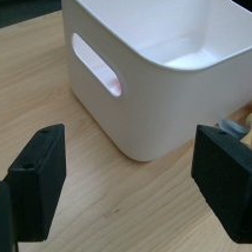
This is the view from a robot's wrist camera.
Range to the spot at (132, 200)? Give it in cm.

In camera coordinates, the spot at (132, 200) has a depth of 26.9 cm.

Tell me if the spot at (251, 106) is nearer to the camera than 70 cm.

yes

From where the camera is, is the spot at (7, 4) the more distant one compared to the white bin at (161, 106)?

yes

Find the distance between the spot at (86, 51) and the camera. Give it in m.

The range from the camera to the spot at (86, 51) is 0.336 m.

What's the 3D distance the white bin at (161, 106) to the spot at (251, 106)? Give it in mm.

The vector from the white bin at (161, 106) to the spot at (251, 106) has a length of 235 mm.

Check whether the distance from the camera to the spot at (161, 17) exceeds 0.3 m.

yes

